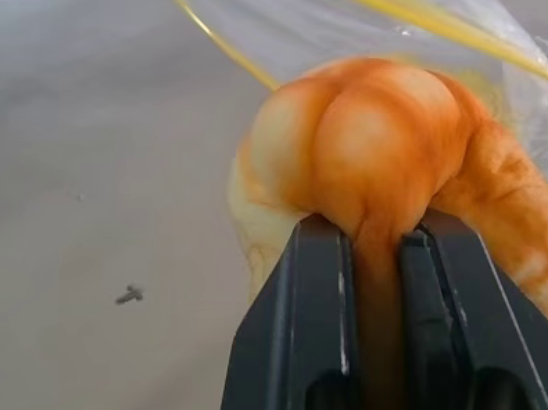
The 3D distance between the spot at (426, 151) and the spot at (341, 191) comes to 15 mm.
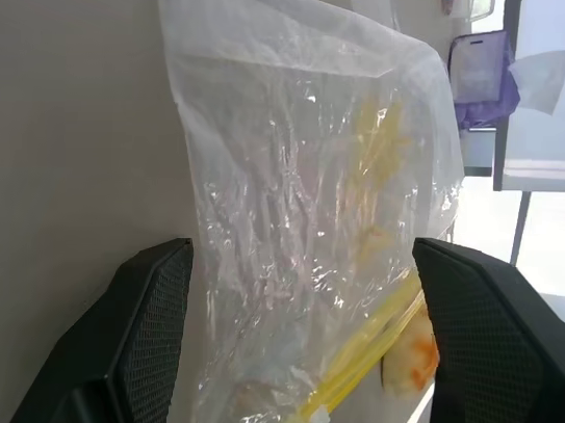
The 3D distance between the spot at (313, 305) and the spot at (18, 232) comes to 97 mm.
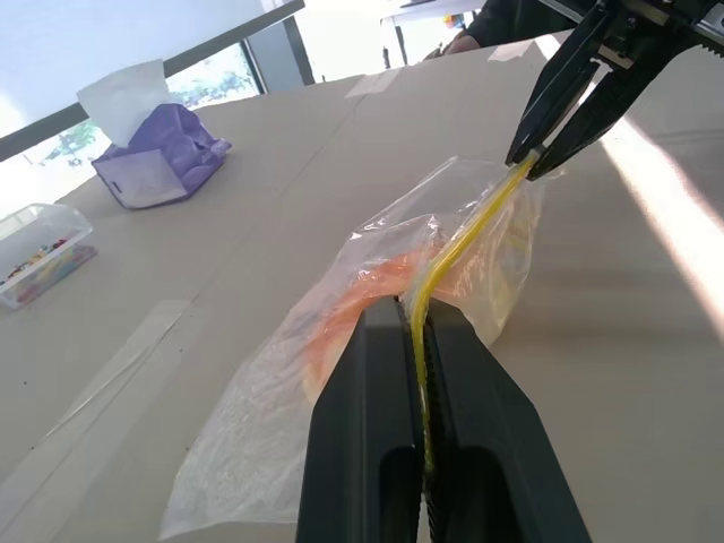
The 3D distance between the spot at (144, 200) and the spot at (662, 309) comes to 468 mm.
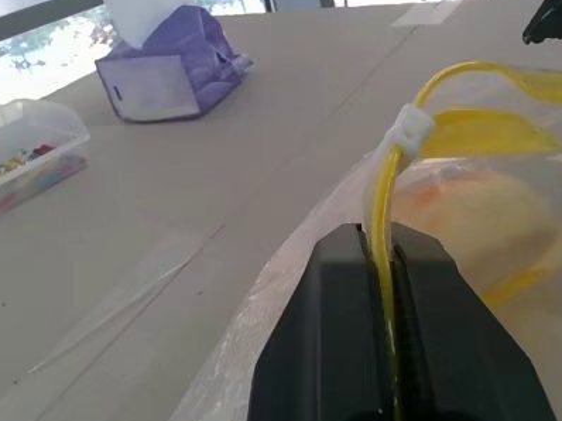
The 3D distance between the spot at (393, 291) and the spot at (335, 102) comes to 389 mm.
